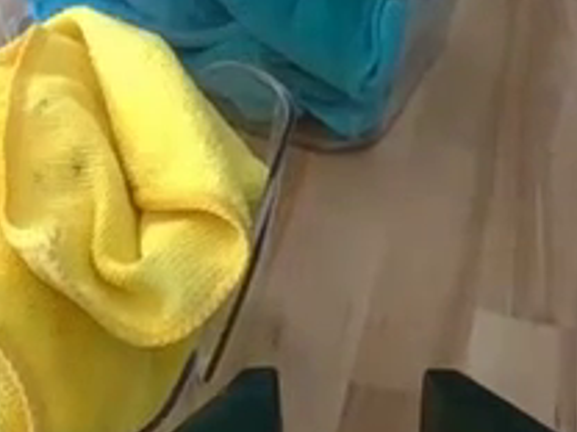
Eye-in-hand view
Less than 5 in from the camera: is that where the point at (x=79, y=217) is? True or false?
False
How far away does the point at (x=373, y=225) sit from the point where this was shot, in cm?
41.7 cm or so.
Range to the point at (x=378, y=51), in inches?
The camera is 16.8 in from the point at (x=378, y=51).
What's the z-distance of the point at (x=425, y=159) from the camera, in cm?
The point at (x=425, y=159) sits about 45.2 cm away.
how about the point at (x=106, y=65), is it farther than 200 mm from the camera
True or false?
True
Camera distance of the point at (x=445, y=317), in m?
It's 0.377 m away.
